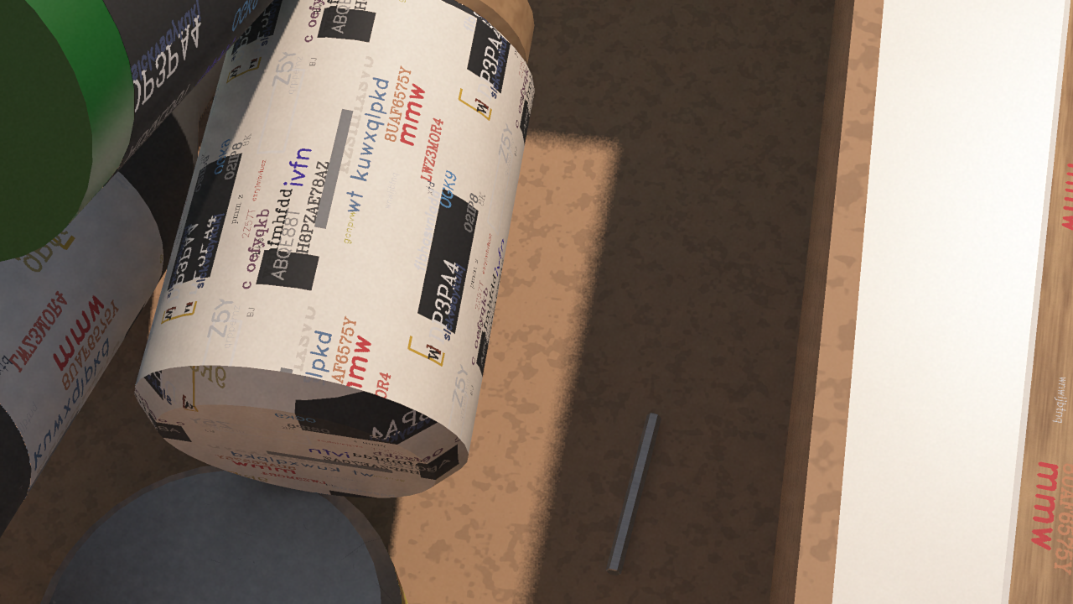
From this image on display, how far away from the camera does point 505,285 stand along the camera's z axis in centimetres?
42.7

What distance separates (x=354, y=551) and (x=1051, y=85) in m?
0.26

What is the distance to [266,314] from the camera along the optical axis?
30.1 cm

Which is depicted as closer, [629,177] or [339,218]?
[339,218]

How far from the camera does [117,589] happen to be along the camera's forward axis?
34.7 cm

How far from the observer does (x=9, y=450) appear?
31.7 centimetres

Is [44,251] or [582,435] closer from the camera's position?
[44,251]

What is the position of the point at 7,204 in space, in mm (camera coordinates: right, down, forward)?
(-85, -16, 244)

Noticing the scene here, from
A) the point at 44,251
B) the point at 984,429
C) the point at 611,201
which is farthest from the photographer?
the point at 611,201

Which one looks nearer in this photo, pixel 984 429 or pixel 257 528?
pixel 257 528

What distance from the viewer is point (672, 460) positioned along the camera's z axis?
0.39m

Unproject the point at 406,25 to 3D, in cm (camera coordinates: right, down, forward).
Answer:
(-2.8, -6.0, 32.8)

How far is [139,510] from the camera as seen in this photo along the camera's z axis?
357 mm

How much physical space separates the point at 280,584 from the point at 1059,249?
98.2 cm

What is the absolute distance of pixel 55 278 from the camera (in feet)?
1.11

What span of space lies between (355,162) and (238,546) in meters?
0.10

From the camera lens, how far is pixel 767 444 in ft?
1.29

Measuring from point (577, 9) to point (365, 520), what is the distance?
198mm

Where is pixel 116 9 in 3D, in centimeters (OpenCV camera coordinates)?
(-6.6, -4.6, 24.0)

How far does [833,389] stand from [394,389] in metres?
0.11

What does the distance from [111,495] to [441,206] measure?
14.0cm

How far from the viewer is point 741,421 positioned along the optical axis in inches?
15.69

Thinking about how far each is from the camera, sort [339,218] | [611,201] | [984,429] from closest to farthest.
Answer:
[339,218] < [984,429] < [611,201]
